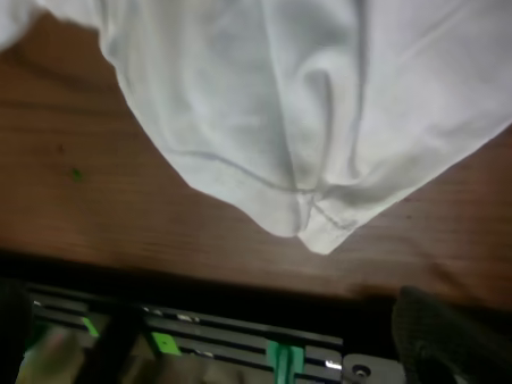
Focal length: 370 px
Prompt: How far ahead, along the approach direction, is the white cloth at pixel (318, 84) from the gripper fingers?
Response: Roughly 5.9 centimeters.

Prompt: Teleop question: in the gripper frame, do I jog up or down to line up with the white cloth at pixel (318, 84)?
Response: Shift up.

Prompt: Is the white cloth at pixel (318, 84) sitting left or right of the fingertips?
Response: Confirmed: right.

